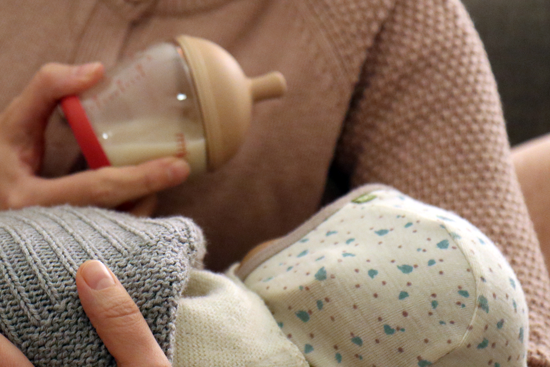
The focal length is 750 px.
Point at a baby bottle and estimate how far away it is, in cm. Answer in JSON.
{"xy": [169, 107], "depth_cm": 43.9}
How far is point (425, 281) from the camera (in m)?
0.384
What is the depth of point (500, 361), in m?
0.382
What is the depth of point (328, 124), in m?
0.526
